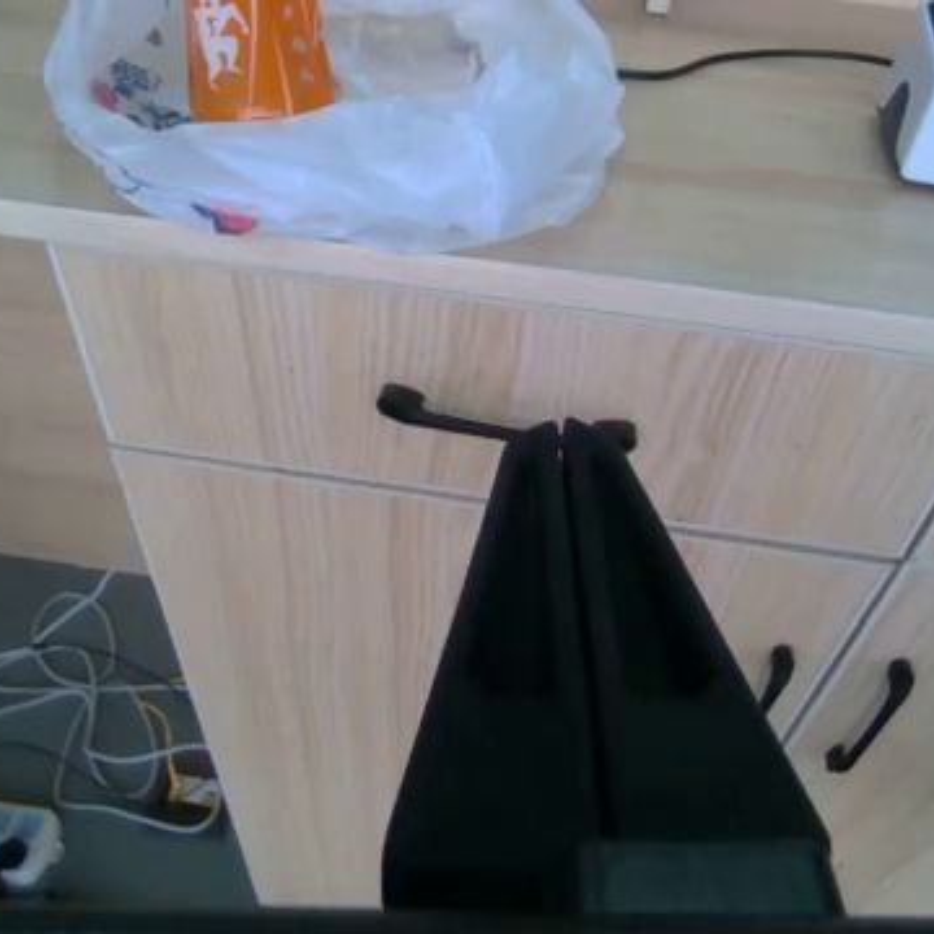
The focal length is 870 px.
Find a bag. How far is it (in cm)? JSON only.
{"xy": [452, 156], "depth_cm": 31.3}
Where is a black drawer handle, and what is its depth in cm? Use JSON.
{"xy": [844, 756], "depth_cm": 60.7}
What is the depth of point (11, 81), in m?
0.483
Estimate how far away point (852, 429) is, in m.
0.423
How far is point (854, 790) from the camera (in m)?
0.658
